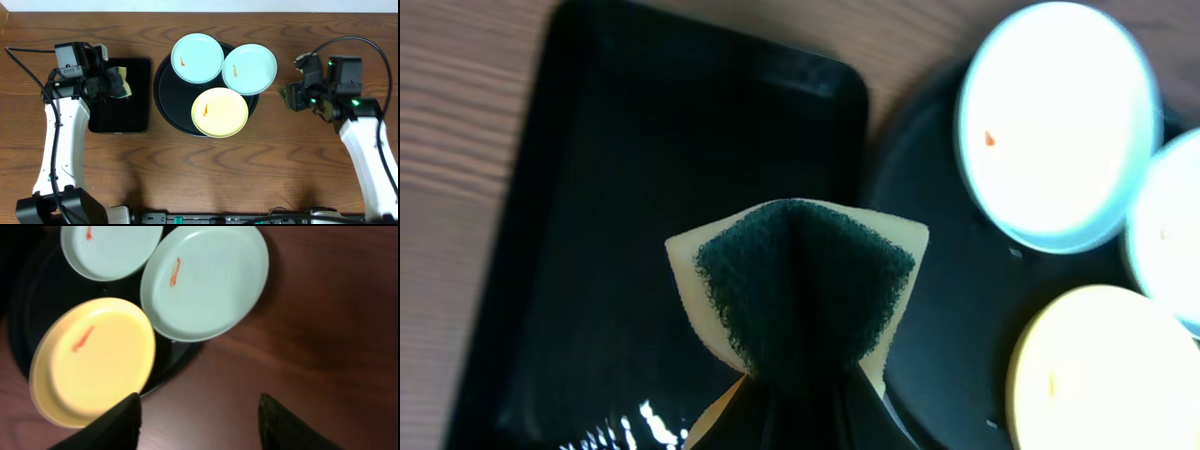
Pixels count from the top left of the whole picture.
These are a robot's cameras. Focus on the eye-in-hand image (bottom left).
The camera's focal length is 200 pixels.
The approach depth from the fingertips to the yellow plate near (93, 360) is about nineteen centimetres.
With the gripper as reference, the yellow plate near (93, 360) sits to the left.
